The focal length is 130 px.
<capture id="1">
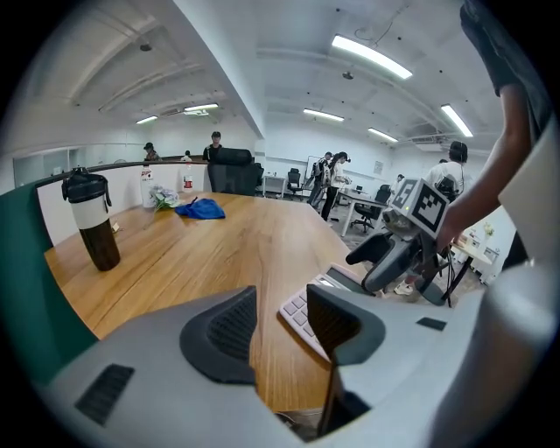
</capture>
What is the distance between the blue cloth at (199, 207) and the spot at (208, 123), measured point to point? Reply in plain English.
It's about 5.33 metres.
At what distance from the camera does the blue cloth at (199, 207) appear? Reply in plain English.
Roughly 0.52 metres from the viewpoint.
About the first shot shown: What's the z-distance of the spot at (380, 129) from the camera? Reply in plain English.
3.43 metres or so.
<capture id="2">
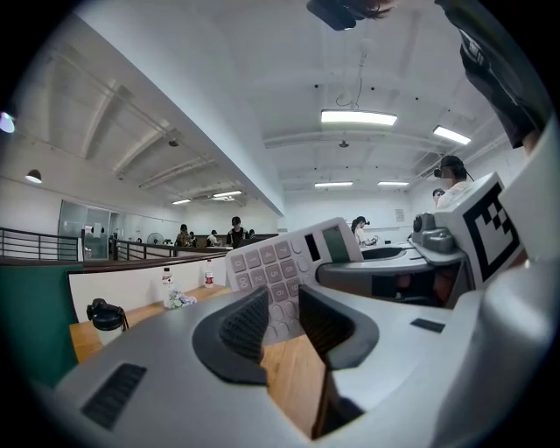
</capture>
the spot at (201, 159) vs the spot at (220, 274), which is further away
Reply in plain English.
The spot at (201, 159) is farther.
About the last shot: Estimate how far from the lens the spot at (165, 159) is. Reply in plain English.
Estimated at 2.93 metres.
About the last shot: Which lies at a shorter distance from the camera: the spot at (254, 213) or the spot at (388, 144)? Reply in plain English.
It's the spot at (388, 144).
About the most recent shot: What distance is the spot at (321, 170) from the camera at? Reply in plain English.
4.03 metres from the camera.
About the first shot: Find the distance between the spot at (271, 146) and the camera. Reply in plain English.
About 4.32 metres.
